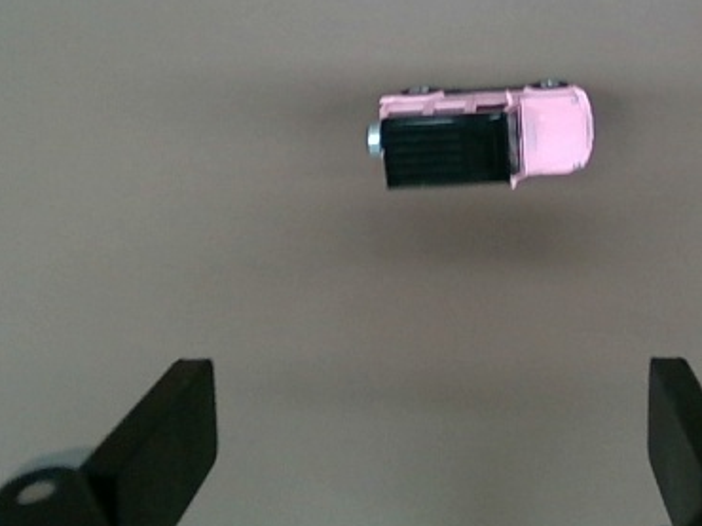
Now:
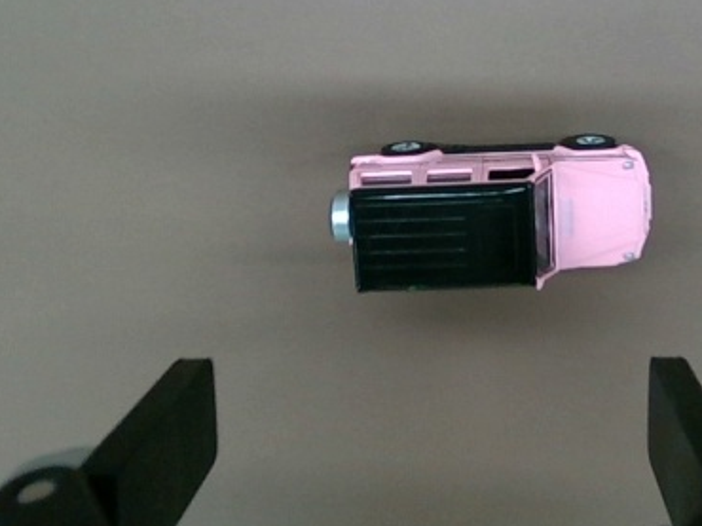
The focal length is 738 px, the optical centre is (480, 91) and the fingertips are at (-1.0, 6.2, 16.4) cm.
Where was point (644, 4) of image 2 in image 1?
out of view
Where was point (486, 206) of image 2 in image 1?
[475, 128]
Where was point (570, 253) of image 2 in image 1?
[534, 162]
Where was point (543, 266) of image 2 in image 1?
[515, 171]
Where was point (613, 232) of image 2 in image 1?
[565, 148]
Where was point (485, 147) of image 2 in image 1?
[475, 89]
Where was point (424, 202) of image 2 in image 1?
[432, 126]
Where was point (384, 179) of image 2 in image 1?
[404, 112]
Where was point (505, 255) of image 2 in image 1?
[488, 162]
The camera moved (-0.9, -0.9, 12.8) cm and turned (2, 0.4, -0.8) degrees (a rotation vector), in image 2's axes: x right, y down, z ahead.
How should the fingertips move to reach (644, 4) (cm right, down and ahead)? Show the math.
In image 1: out of view, so can't triangulate
Depth by eye ≈ 31.4 cm
Right of the camera = (x - centre x) * depth / focal length = (644 - 480) * 31.4 / 738 = 7.0 cm
Down from the camera = (y - centre y) * depth / focal length = (4 - 91) * 31.4 / 738 = -3.7 cm
Offset = (right, down, depth) - fingertips = (7.0, -3.7, 31.4) - (-1.0, 6.2, 16.4) = (8.0, -9.9, 15.0) cm
Between the fingers? no
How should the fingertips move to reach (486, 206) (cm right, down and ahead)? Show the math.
In image 1: (475, 128)
Lens distortion: small
With the camera's turn undone = (475, 128) rotated by (-2, -0.4, 0.8) degrees = (469, 154)
Disparity in y = 154 - 206 = -52 px
Pixels from centre = 154 - 91 = 63 px
Depth = (focal length * move down - pixels from centre * move ahead) / disparity = (738 * (-0.9) - 63 * 12.8) / (-52) = (-664.2 - 806.4) / (-52) = -1470.6 / (-52) = 28.3 cm
Right of the camera = (x - centre x) * depth / focal length = (486 - 480) * 28.3 / 738 = 0.2 cm
Down from the camera = (y - centre y) * depth / focal length = (206 - 91) * 28.3 / 738 = 4.4 cm
Offset = (right, down, depth) - fingertips = (0.2, 4.4, 28.3) - (-1.0, 6.2, 16.4) = (1.2, -1.8, 11.9) cm
Between the fingers? no
